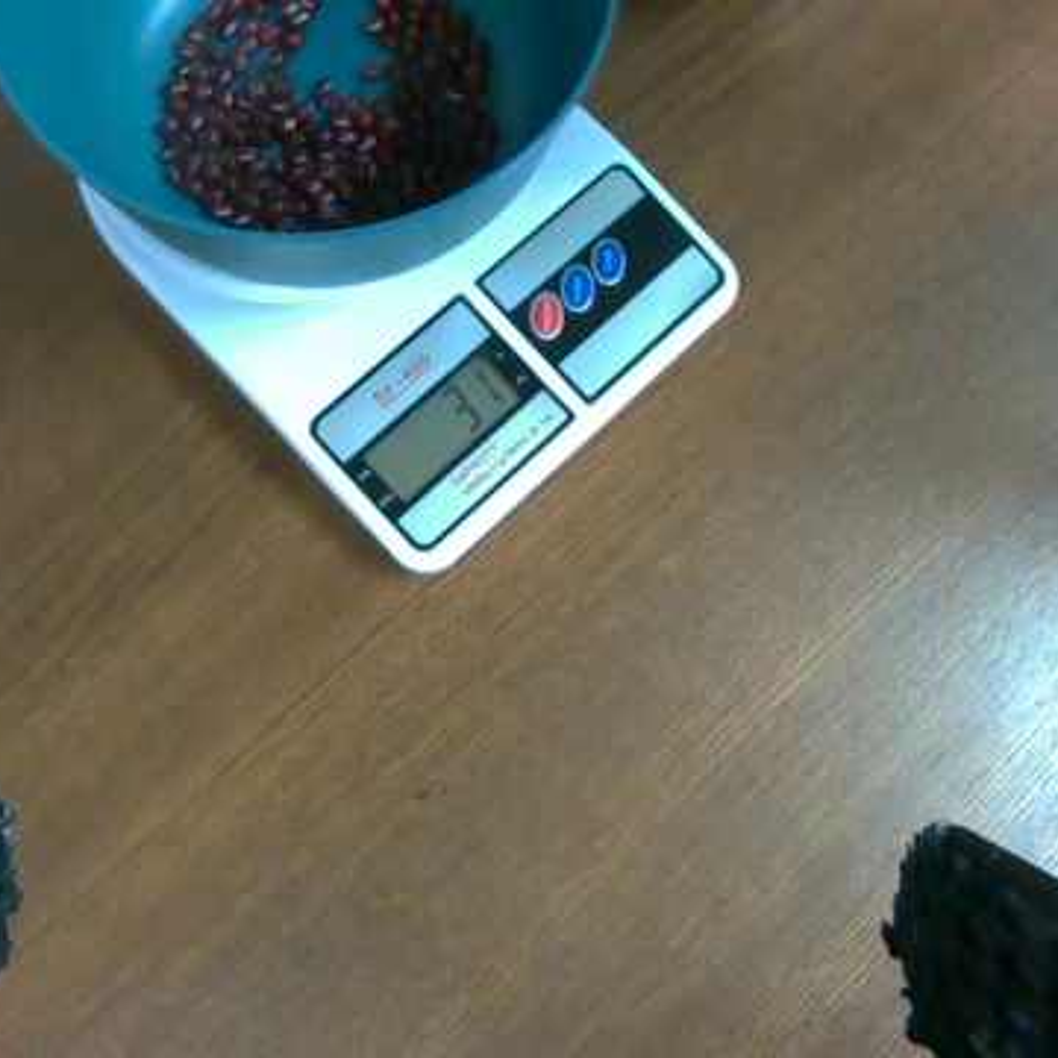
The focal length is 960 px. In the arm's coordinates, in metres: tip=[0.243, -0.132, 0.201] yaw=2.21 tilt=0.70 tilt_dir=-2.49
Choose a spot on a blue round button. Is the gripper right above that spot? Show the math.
Blue round button: pixel (609, 254)
Going straight down, the gripper lands at: (472, 800)
Gap right in the image ≈ 0.045 m
Gap up in the image ≈ 0.180 m
Image right, in the arm's axes = (cos(yaw), sin(yaw)) = (cos(2.21), sin(2.21)) = (-0.597, 0.803)
Image up, in the arm's axes = (-sin(yaw), cos(yaw)) = (-0.803, -0.597)
Move = gap right * image right + gap up * image up = 0.045 * (-0.597, 0.803) + 0.180 * (-0.803, -0.597) = (-0.171, -0.071) m
Target = tip + move = (0.243, -0.132) + (-0.171, -0.071) = (0.072, -0.203) m
Length of the move = sqrt((-0.171)^2 + (-0.071)^2) = 0.185 m
Lined up (within 0.02 m)? 0.185 >= 0.02, so no
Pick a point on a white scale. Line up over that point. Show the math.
White scale: pixel (442, 377)
Going straight down, the gripper lands at: (472, 800)
Gap right in the image ≈ -0.011 m
Gap up in the image ≈ 0.134 m
Image right, in the arm's axes = (cos(yaw), sin(yaw)) = (cos(2.21), sin(2.21)) = (-0.597, 0.803)
Image up, in the arm's axes = (-sin(yaw), cos(yaw)) = (-0.803, -0.597)
Move = gap right * image right + gap up * image up = -0.011 * (-0.597, 0.803) + 0.134 * (-0.803, -0.597) = (-0.101, -0.089) m
Target = tip + move = (0.243, -0.132) + (-0.101, -0.089) = (0.142, -0.221) m
Length of the move = sqrt((-0.101)^2 + (-0.089)^2) = 0.135 m
Already lined up (within 0.02 m)? 0.135 >= 0.02, so no
